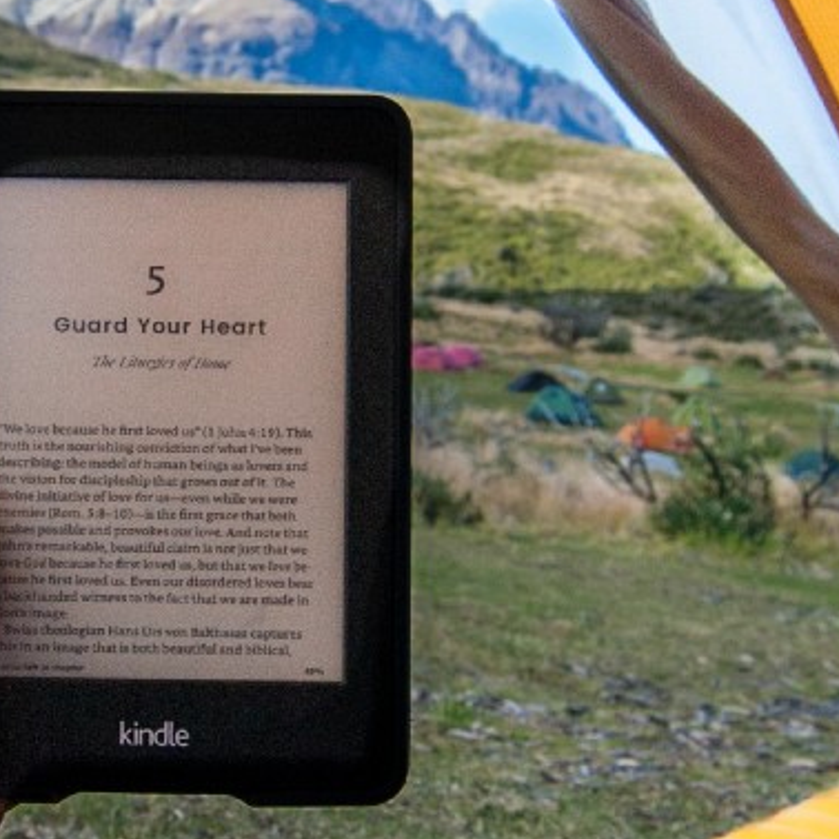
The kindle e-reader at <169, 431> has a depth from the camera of 51 centimetres.
